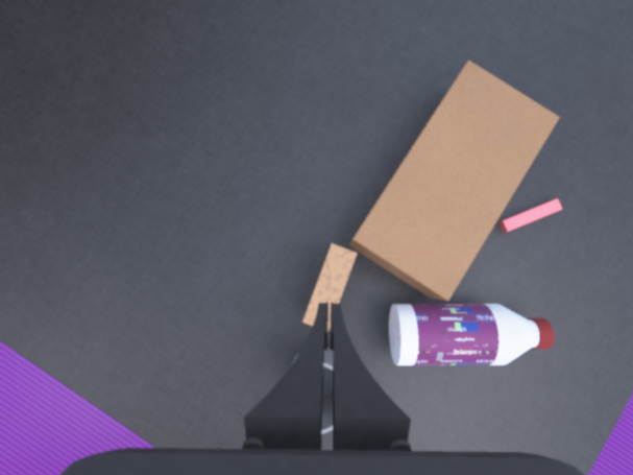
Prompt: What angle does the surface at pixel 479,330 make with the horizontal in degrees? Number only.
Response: 15

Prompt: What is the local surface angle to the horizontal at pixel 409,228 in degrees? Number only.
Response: 0

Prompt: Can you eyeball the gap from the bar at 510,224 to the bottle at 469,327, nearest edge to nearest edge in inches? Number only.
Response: 3

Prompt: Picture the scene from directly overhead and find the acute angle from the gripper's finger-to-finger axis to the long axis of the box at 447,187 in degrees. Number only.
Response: 58

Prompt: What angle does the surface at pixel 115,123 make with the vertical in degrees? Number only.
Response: 90

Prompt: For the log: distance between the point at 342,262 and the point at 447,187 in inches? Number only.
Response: 5

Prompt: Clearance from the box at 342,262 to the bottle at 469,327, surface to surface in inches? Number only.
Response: 2

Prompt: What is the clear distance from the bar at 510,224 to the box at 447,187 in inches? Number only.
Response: 1

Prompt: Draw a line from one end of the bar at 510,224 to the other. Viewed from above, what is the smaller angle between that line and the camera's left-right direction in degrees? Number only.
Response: 22

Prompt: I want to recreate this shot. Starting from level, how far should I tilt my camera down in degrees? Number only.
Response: 83

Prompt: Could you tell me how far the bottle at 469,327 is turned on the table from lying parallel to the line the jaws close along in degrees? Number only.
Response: 1

